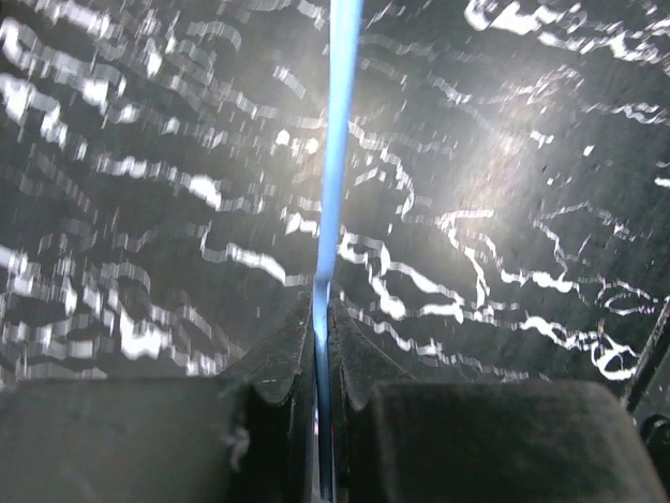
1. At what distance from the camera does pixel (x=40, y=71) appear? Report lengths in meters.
Approximately 0.307 meters.
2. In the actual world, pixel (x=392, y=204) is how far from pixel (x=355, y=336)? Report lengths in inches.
Approximately 8.4 inches.
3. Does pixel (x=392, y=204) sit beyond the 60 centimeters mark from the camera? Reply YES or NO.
NO.
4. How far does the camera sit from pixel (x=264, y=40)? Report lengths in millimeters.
Approximately 301 millimeters.
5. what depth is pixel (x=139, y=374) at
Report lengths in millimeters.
Approximately 322 millimeters.
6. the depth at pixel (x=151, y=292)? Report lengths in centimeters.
Approximately 31.7 centimeters.
